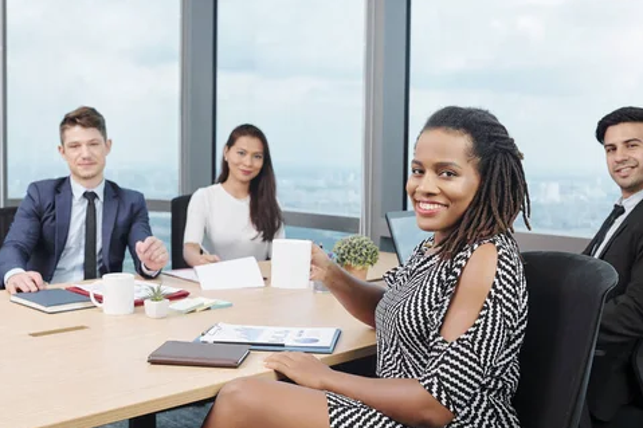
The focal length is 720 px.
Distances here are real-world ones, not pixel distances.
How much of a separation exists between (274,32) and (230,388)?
335 cm

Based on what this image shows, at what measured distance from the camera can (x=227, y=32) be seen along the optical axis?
15.5 ft

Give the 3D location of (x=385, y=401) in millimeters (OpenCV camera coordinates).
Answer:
(126, 369, 1423)

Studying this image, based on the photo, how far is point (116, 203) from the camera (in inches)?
112

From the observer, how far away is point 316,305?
225 cm

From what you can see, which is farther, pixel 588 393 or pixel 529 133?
pixel 529 133

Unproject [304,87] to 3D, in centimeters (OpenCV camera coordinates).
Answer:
(-10, -75, 427)

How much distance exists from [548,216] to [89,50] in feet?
9.99

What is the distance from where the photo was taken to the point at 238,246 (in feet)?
11.1

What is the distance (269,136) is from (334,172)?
58 cm

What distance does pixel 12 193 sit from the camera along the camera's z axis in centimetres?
453

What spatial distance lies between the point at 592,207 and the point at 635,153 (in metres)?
0.77

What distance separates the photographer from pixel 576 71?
314 centimetres

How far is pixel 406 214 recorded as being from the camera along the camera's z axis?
301 centimetres

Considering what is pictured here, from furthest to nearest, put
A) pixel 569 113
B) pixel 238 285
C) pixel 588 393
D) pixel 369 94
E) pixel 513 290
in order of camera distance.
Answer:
pixel 369 94 > pixel 569 113 > pixel 238 285 > pixel 588 393 > pixel 513 290

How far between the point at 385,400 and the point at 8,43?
390 cm

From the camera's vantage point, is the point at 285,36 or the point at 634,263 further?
the point at 285,36

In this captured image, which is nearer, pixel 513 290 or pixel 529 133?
pixel 513 290

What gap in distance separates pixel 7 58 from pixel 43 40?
25cm

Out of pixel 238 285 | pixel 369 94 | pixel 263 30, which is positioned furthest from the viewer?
pixel 263 30

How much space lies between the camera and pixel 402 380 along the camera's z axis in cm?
144

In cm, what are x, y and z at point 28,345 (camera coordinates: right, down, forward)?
(-69, 31, 169)

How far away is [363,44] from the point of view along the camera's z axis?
382cm
